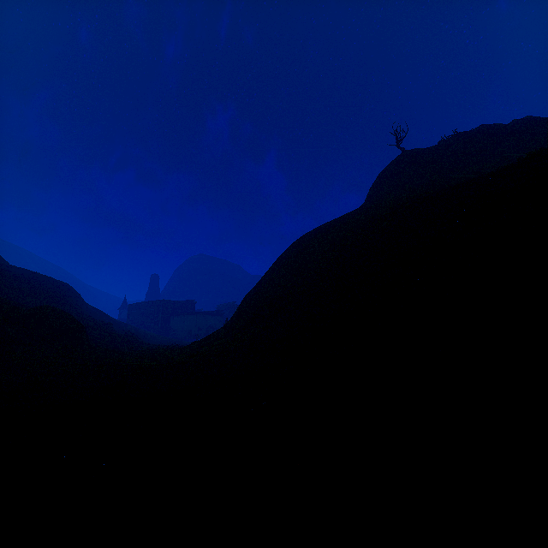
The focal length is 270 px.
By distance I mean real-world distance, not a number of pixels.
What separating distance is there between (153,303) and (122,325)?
23163 mm

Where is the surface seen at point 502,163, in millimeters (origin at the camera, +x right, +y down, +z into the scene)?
(18101, -8796, 21734)

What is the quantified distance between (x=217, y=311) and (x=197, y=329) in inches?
420

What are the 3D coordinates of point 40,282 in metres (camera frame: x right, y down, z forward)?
(-31.03, 1.20, 36.44)

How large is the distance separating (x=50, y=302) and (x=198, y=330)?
39.2 meters

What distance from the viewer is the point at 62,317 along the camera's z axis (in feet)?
62.7

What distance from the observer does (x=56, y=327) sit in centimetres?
1816

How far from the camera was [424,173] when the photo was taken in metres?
26.2

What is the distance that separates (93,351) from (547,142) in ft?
125

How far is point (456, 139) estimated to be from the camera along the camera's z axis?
27.6 m

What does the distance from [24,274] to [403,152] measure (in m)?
49.9

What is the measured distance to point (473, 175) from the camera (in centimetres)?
1892

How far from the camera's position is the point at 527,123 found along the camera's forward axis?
85.8ft

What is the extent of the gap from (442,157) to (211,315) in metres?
62.6

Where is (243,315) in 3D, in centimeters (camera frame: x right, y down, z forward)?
(-220, 301, 1983)

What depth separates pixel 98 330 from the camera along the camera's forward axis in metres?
32.2

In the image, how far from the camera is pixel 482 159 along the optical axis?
23.5m

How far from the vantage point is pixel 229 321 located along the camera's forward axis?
874 inches
